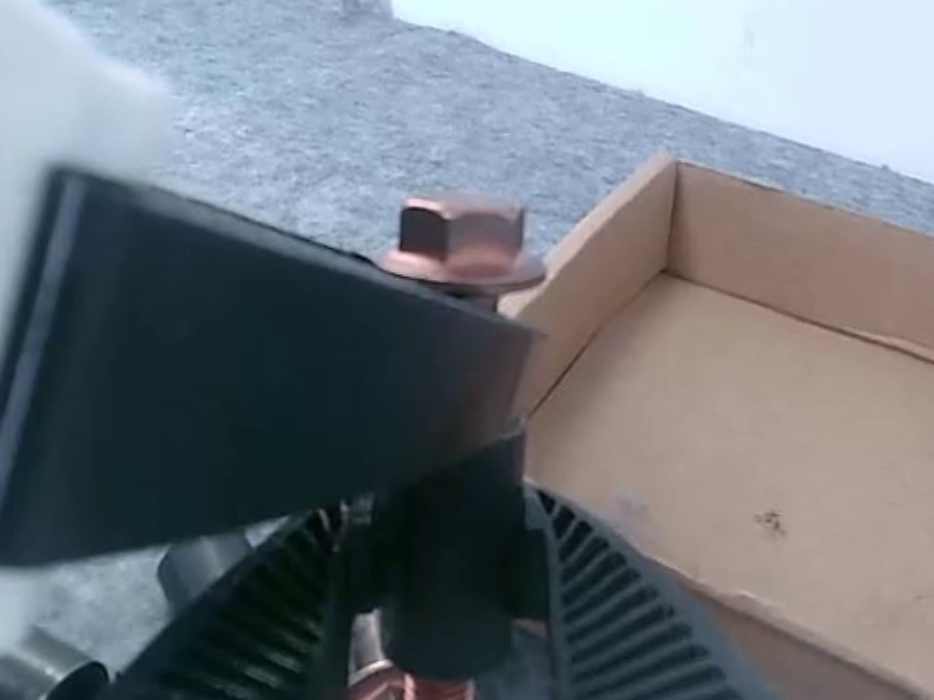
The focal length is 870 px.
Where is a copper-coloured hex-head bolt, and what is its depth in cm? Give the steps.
Position in the image: (459, 246)
Edge pixels: (463, 196), (463, 294)
Size in pixels = 294 - 196 = 98 px
Real size: about 1.3 cm
Distance from the camera = focal length * real size / size in pixels = 870 * 1.3 / 98 = 11.5 cm
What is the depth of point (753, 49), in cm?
50.5
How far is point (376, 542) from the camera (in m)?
0.117
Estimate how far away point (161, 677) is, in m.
0.087
